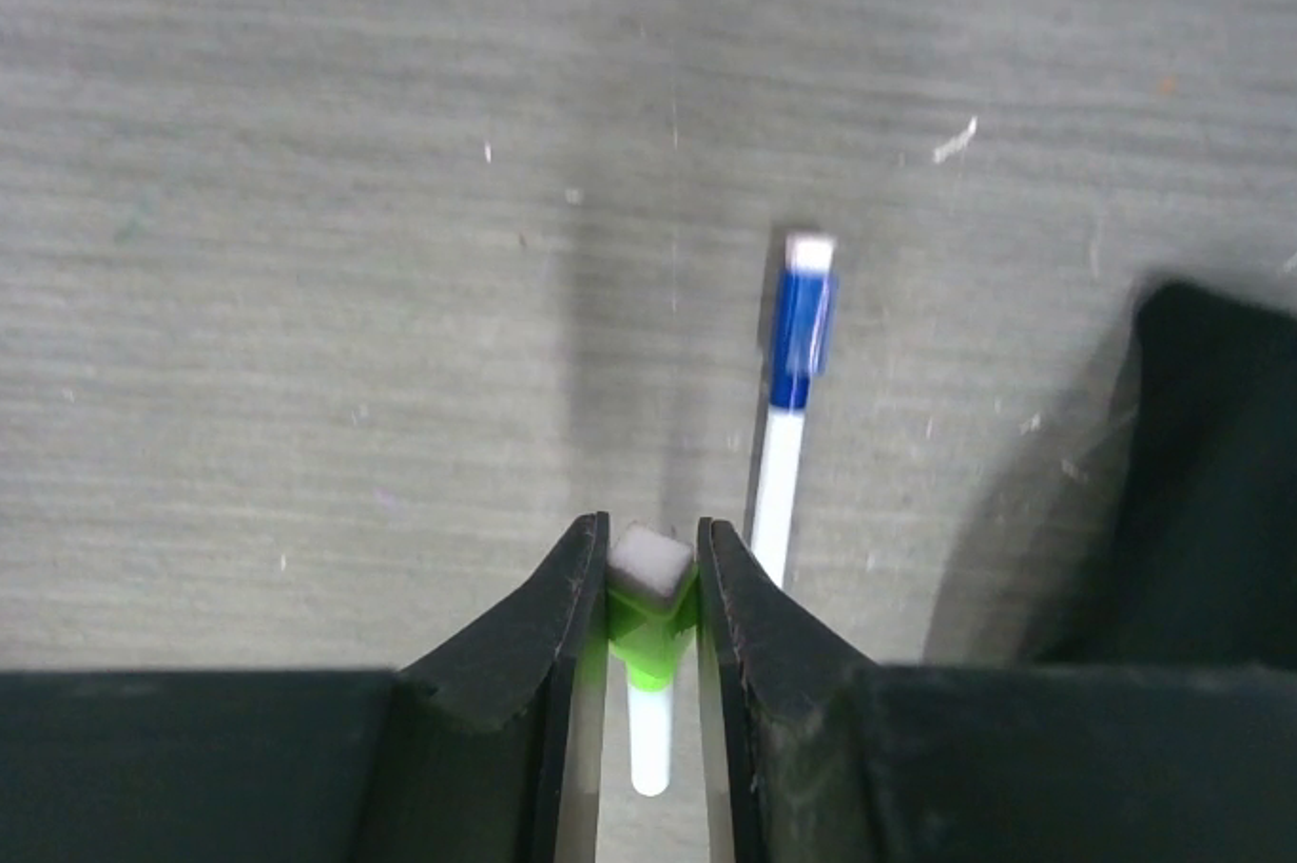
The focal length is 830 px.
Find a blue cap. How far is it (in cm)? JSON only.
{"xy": [809, 284], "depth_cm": 18.5}
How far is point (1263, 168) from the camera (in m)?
0.189
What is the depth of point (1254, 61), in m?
0.182
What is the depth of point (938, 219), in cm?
19.2
